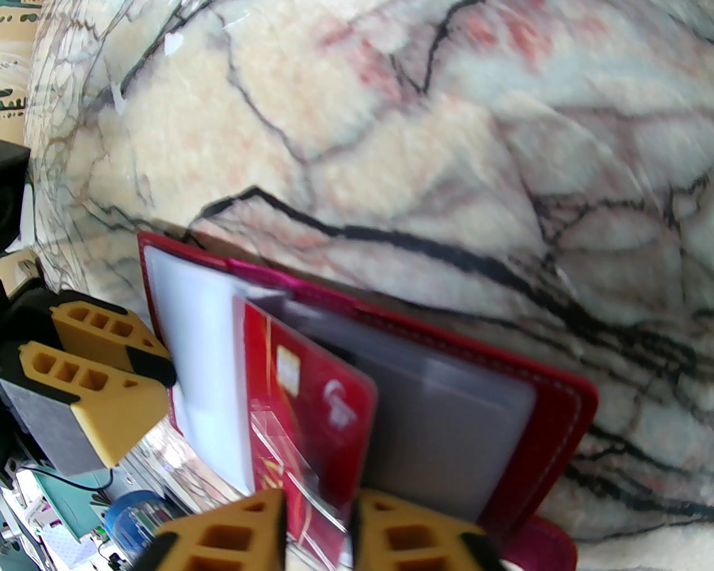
### Where along the depth axis is point <86, 351>, counting from the camera?
14.1 cm

### Please give distance of point <531, 319> from point <86, 351>.
16.6 cm

### How far is point <531, 319> from where the picture was taken?
6.3 cm

### Which lies at a shorter distance from the camera: point <524, 308> or point <70, 198>?
point <524, 308>

### Estimate the distance from the camera to point <367, 405>.
6.7 cm

### Is point <524, 284> more distant from the camera than 11 cm? True or false?
false

### the depth at point <352, 165>?
7.9 cm

